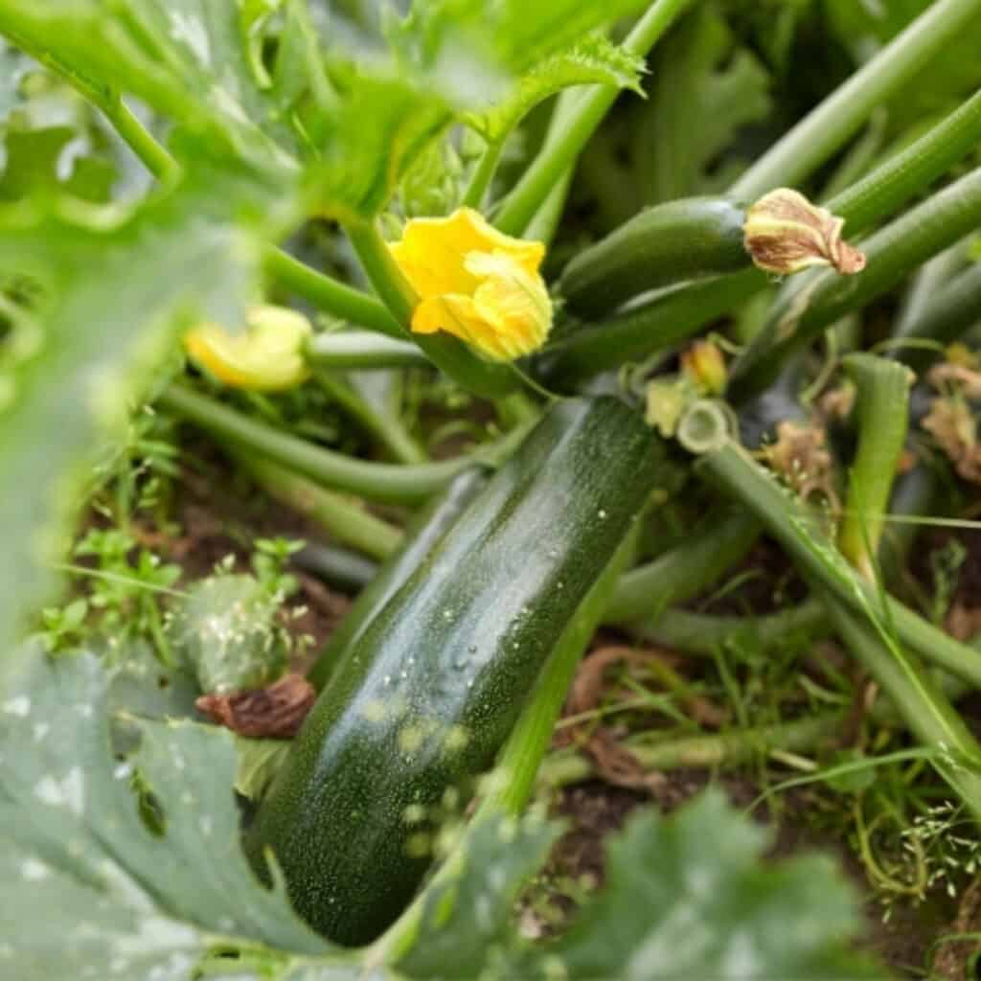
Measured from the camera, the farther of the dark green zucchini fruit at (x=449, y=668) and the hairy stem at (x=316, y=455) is the hairy stem.
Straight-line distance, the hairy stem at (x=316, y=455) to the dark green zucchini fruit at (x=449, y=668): 238 mm.
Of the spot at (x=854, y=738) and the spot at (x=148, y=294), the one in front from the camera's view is the spot at (x=148, y=294).
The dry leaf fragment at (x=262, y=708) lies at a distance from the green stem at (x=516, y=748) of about 119 mm.
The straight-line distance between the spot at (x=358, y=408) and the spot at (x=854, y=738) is 323 mm.
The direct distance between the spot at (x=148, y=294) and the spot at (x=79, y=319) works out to 21 mm.
